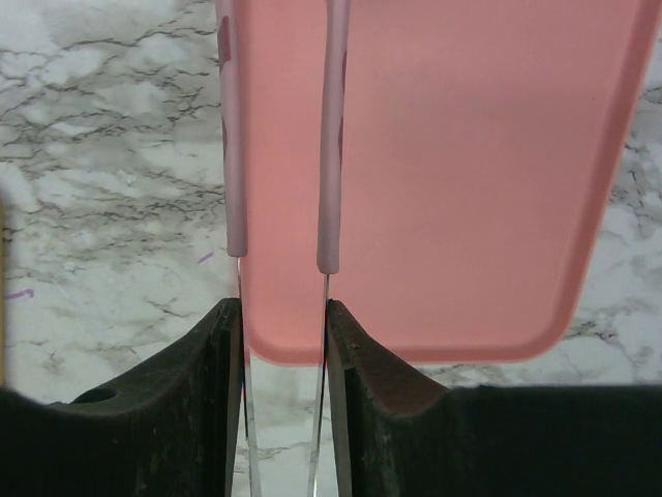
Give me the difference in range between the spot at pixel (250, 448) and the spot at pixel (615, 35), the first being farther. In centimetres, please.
7.8 centimetres
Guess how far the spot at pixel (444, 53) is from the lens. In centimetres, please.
24.5 centimetres
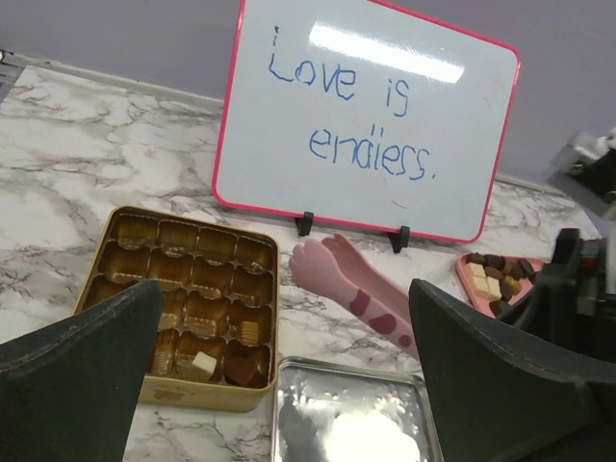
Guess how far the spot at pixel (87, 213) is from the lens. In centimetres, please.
47.7 centimetres
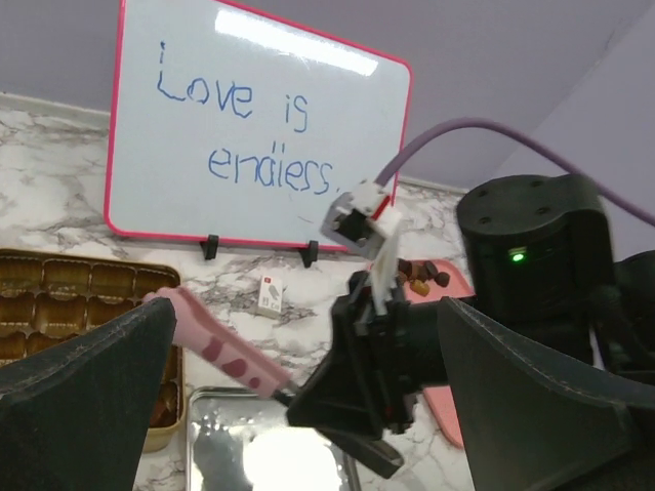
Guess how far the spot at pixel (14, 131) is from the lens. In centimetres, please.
58.1 centimetres
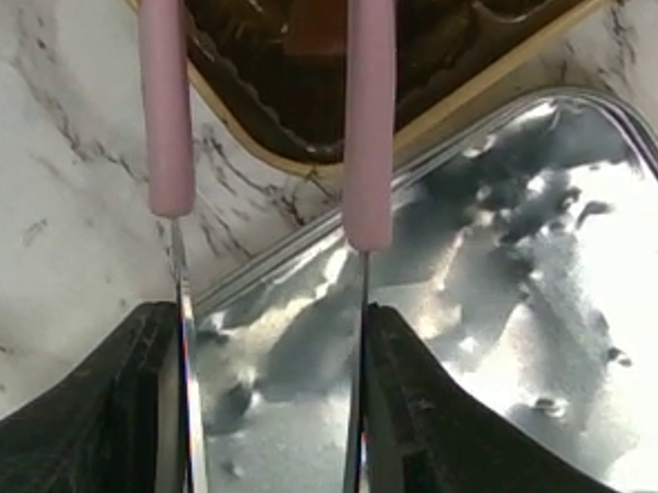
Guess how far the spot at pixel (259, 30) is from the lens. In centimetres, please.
18.9 centimetres
